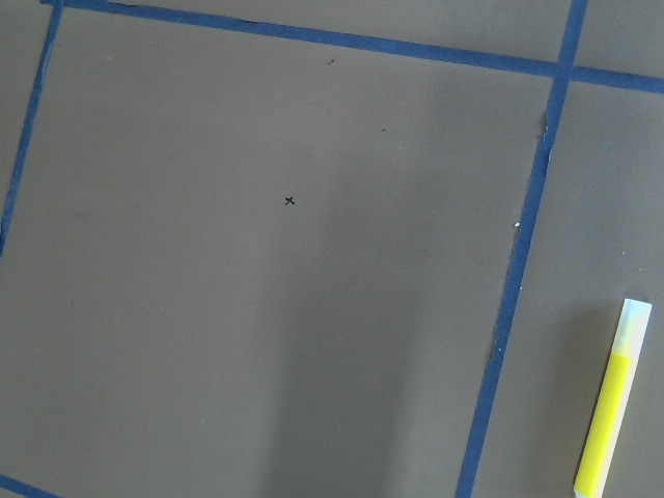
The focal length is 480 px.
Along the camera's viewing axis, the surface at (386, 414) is 0.336 m out.
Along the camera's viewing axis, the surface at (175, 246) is 0.372 m out.
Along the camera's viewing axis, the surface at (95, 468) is 0.377 m out.
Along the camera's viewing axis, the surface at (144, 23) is 0.385 m out.
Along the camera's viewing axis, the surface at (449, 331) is 0.331 m out.
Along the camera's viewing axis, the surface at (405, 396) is 0.335 m out.
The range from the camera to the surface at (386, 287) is 0.340 m.
